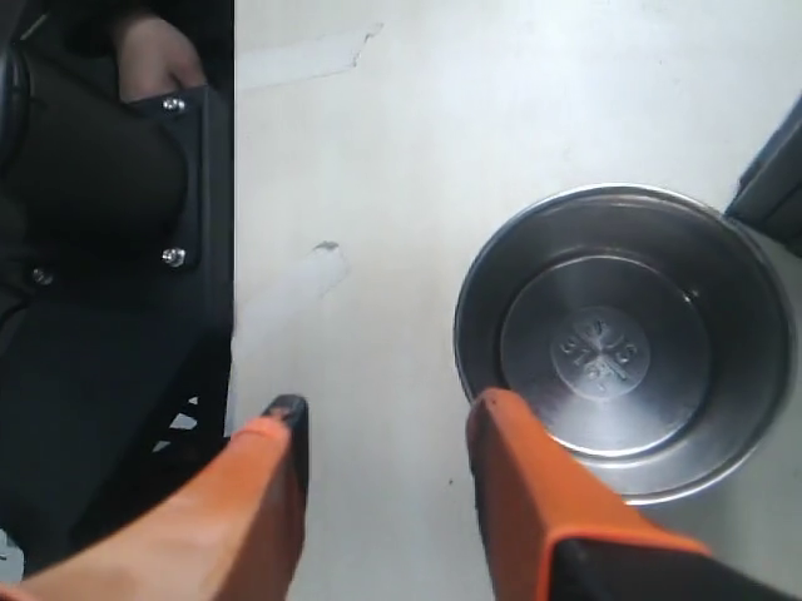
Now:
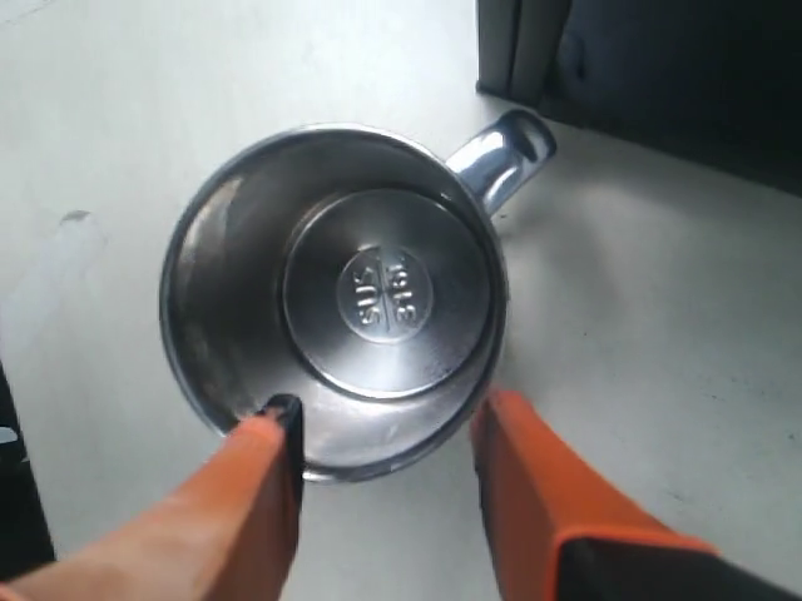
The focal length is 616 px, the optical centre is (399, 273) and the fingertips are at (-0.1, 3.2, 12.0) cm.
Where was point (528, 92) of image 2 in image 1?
[784, 231]
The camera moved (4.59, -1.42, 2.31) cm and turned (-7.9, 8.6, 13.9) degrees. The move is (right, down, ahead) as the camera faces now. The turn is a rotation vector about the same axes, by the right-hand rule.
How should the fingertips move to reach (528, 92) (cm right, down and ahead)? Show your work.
Same point in image 1: (784, 231)
Lens distortion: small
With the camera's turn undone = (784, 231) rotated by (7.9, -8.6, -13.9) degrees = (645, 75)
Shift in x = 645 - 528 = 117 px
Pixels from centre = 645 - 399 = 246 px
Depth = (focal length · move right - pixels from centre · move ahead) / shift = (616 · 4.59 - 246 · 2.31) / 117 = (2827.44 - 568.26) / 117 = 2259.18 / 117 = 19.3 cm
Right of the camera = (x - centre x) · depth / focal length = (528 - 399) · 19.3 / 616 = 4.0 cm
Down from the camera = (y - centre y) · depth / focal length = (92 - 273) · 19.3 / 616 = -5.7 cm
Offset = (right, down, depth) - fingertips = (4.0, -5.7, 19.3) - (-0.1, 3.2, 12.0) = (4.1, -8.9, 7.3) cm
Would closing now pinch that exact spot? no
